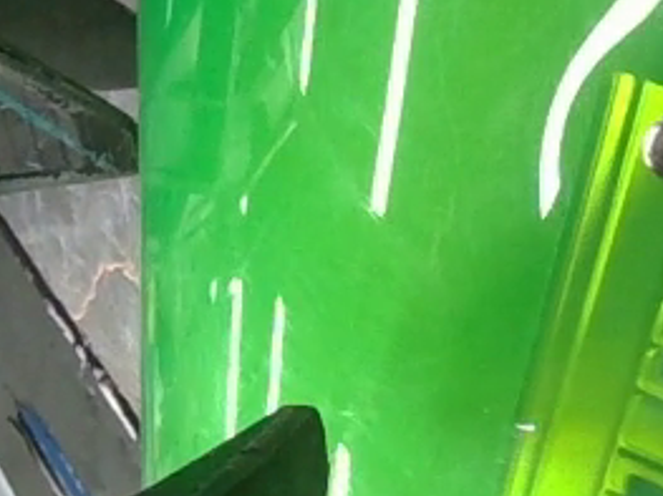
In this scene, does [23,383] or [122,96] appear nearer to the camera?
[122,96]

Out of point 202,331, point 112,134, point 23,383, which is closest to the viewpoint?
point 202,331

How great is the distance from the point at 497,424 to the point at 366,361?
2.5cm

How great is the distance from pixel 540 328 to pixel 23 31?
20.1 centimetres

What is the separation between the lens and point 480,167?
0.492 feet

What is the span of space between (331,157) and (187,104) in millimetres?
33

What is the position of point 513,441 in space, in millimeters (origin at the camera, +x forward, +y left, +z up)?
(156, -26, -28)

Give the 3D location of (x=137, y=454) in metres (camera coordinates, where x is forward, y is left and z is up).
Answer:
(0.388, 0.062, -0.070)

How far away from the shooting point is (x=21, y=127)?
0.254 m

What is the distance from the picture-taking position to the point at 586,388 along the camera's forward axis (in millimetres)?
147

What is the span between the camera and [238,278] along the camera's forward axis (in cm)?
19.1

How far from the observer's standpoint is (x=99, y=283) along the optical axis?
39.3cm

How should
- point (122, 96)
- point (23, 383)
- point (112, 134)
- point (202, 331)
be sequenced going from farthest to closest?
point (23, 383) > point (122, 96) > point (112, 134) > point (202, 331)

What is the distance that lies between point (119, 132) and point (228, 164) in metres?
0.077

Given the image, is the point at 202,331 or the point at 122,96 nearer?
the point at 202,331

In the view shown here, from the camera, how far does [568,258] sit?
0.473ft

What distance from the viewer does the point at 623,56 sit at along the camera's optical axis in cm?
13.3

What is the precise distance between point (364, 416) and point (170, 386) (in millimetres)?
54

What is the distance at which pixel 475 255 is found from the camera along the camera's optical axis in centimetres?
15.4

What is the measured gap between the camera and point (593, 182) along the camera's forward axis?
5.48 inches

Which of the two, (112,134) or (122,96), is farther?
(122,96)

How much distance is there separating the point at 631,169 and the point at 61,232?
1.007 ft

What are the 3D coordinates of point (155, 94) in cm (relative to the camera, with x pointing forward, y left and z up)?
(19.9, 2.8, 2.6)
